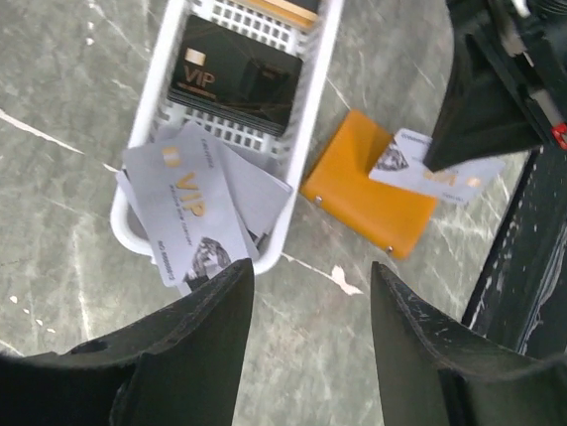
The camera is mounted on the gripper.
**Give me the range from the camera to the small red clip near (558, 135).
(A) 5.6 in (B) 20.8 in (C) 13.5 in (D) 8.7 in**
(D)

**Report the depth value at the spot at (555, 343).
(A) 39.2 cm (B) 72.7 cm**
(A)

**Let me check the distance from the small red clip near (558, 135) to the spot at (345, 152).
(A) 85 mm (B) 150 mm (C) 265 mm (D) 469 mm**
(B)

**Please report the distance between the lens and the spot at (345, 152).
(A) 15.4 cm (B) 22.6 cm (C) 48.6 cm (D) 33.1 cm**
(D)

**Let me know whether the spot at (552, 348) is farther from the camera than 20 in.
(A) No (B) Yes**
(A)

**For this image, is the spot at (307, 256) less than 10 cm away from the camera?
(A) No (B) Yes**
(A)

